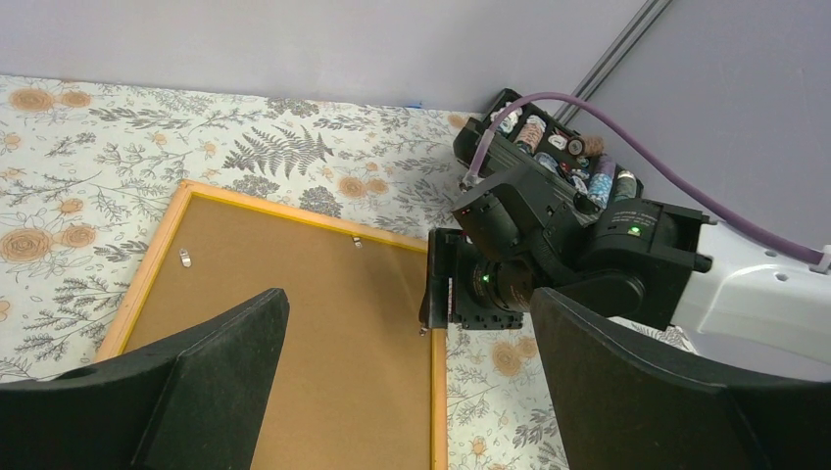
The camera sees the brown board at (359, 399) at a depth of 438 millimeters.
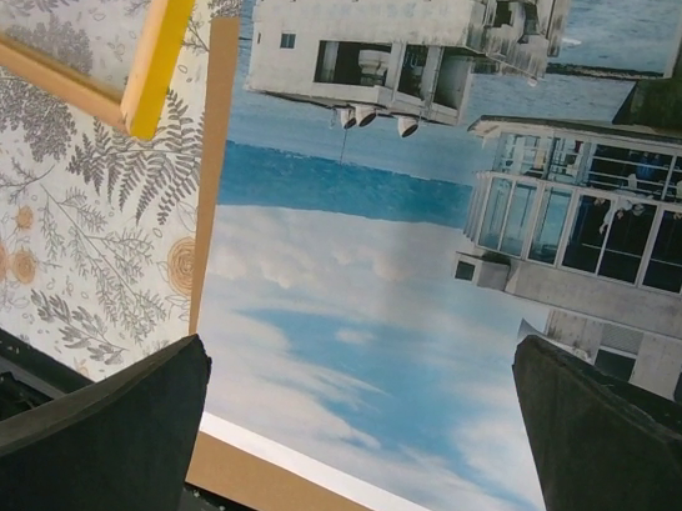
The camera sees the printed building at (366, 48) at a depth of 288 millimeters.
